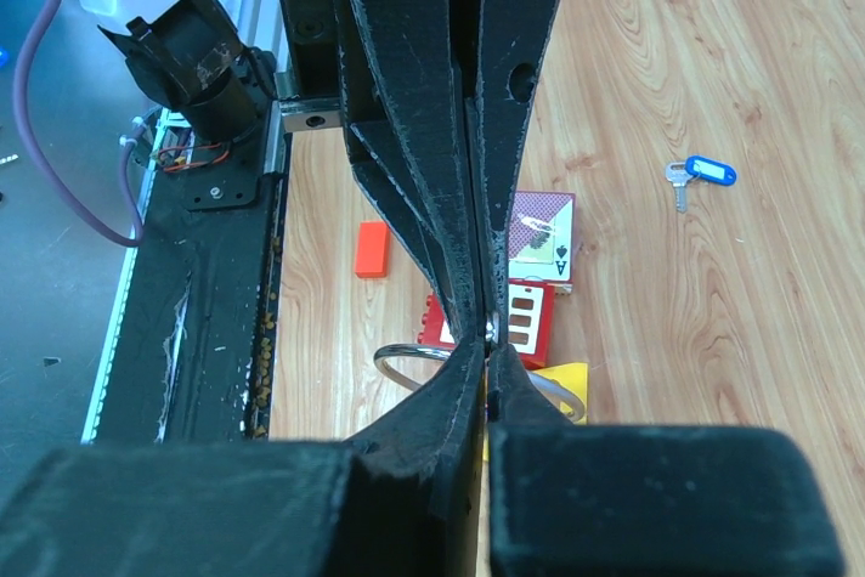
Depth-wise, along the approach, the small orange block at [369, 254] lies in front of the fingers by 0.233 metres.
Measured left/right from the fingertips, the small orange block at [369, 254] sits 0.118 metres to the left.
